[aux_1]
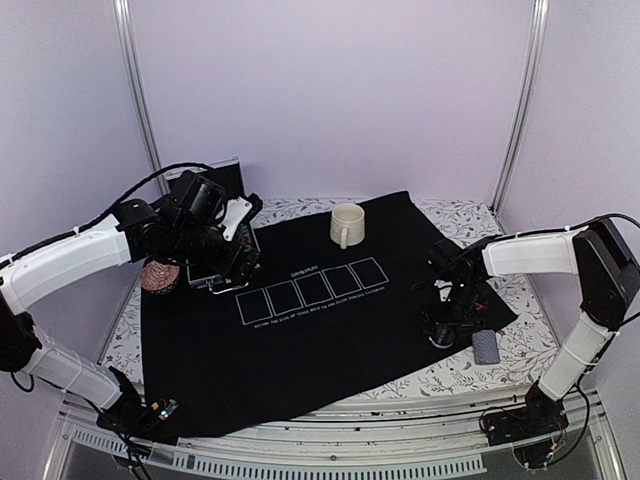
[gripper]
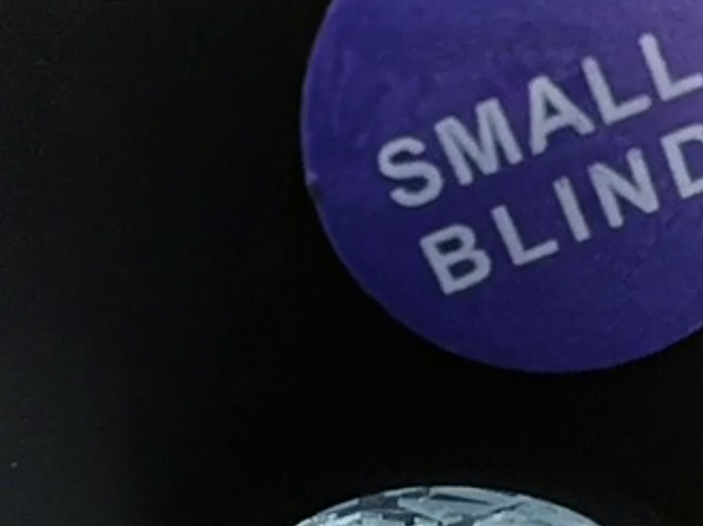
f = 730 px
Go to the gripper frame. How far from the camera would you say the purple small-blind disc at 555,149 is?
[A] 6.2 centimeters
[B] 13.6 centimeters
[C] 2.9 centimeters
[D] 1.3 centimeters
[A] 6.2 centimeters
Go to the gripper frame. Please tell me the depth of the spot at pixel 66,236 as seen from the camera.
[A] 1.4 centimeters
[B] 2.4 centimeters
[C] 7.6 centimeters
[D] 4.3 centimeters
[C] 7.6 centimeters
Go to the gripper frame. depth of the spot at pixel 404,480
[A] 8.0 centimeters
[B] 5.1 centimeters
[A] 8.0 centimeters
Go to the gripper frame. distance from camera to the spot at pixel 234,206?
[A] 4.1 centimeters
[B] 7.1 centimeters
[B] 7.1 centimeters
